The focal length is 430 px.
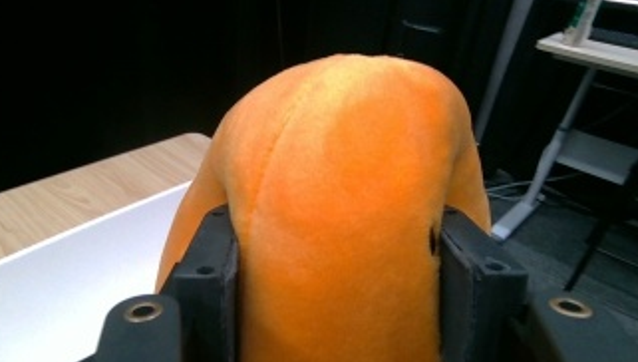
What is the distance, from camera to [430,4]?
162.6 cm

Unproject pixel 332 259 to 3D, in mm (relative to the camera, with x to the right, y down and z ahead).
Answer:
(2, 14, 75)

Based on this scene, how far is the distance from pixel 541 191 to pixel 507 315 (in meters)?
2.11

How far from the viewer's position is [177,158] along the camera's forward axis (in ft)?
2.19

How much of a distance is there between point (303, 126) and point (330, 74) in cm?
1.3

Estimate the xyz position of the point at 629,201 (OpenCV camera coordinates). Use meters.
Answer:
(0.909, 0.063, 1.311)

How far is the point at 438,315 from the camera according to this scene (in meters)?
0.08

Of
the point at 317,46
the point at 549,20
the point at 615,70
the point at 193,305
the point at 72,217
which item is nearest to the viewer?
the point at 193,305

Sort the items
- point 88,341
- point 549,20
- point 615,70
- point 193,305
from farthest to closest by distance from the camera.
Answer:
point 549,20 > point 615,70 > point 88,341 > point 193,305

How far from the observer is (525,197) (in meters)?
1.87

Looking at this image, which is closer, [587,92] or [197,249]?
[197,249]

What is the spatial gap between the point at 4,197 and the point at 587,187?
203.7cm

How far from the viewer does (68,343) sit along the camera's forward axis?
0.29 m

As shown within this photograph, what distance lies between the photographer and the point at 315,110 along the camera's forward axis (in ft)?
0.27

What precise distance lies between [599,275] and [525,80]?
82.6 cm

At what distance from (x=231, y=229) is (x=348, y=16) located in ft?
5.10

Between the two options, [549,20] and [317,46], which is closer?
[317,46]

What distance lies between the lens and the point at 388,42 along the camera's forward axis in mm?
1578

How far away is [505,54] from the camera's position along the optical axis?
1.97 m

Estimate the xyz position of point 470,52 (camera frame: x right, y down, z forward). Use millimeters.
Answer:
(674, -573, 2004)

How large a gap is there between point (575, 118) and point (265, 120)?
1.86m

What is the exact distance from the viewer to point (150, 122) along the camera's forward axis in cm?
133.6

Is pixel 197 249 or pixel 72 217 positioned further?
pixel 72 217
